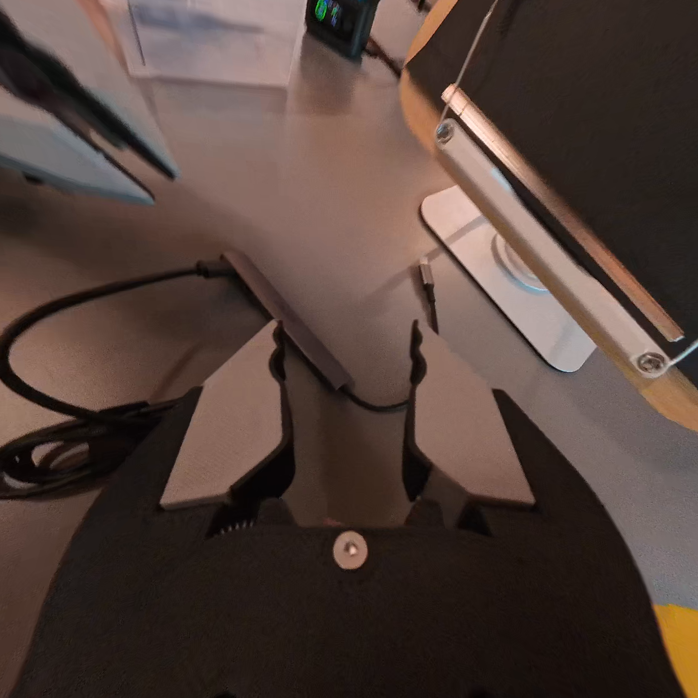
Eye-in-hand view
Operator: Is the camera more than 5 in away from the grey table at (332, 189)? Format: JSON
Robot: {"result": true}
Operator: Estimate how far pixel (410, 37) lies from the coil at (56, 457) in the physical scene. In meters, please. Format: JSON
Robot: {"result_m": 0.665}
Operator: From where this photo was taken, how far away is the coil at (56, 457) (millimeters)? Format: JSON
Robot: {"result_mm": 147}
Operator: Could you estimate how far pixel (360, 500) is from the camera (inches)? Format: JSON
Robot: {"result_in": 7.1}
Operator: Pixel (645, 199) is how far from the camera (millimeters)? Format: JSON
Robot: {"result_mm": 167}
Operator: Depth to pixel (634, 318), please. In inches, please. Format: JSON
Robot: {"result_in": 7.0}
